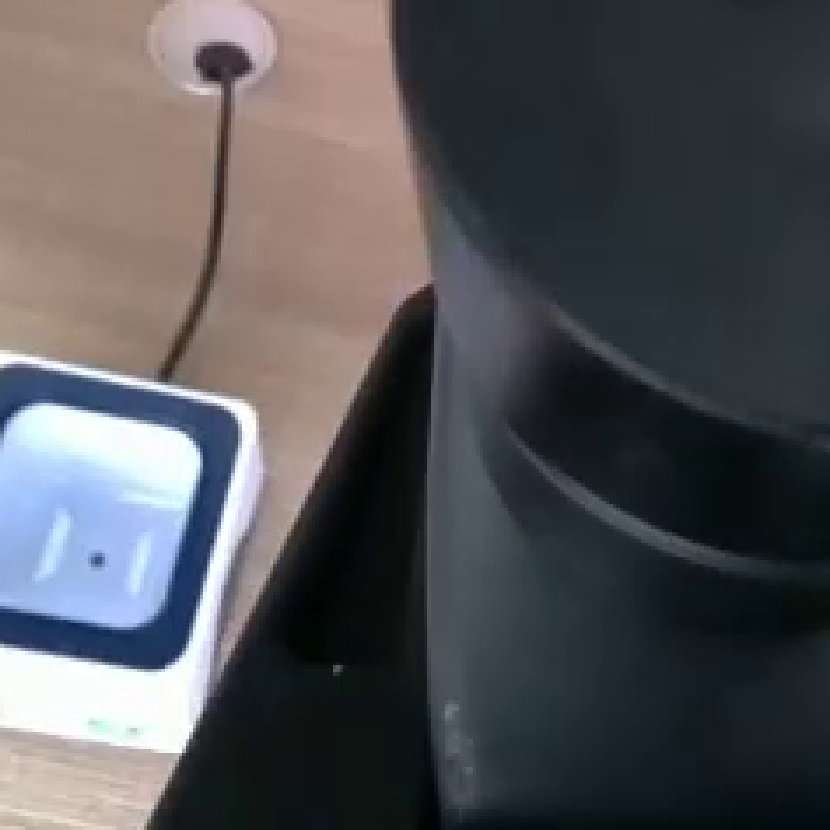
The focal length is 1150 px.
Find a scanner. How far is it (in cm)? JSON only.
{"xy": [85, 534], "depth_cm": 38.1}
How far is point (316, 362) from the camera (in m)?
0.49
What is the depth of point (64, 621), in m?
0.37
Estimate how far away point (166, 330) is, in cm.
47.4
